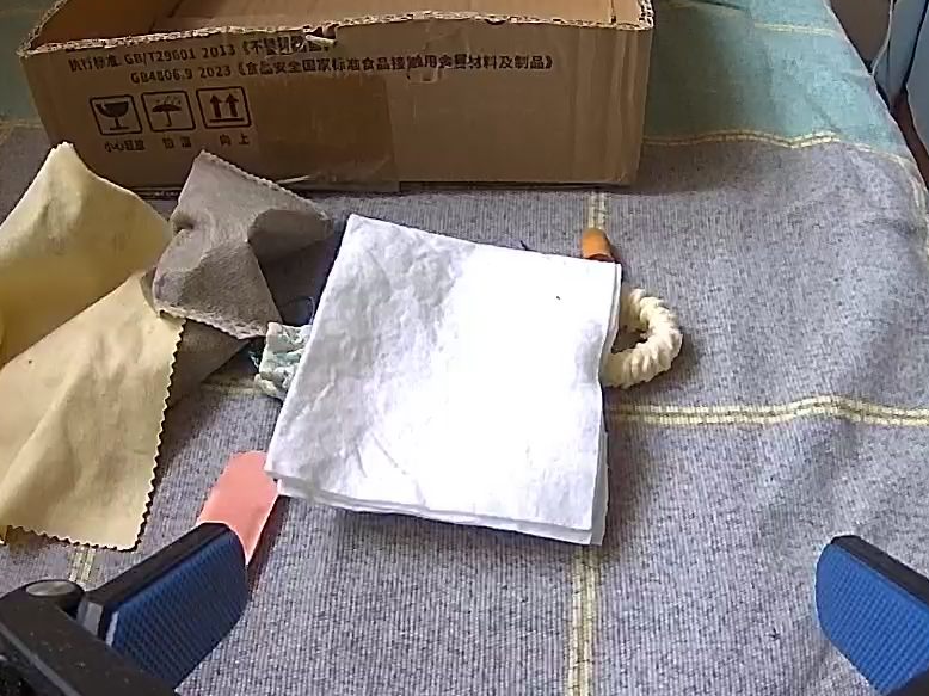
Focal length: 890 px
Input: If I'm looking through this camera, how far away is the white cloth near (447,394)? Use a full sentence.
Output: The white cloth near (447,394) is at a depth of 27.0 cm.
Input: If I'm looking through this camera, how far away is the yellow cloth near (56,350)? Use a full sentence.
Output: The yellow cloth near (56,350) is at a depth of 27.7 cm.
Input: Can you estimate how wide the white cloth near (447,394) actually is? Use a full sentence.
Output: Side to side, the width of the white cloth near (447,394) is about 9.1 cm.
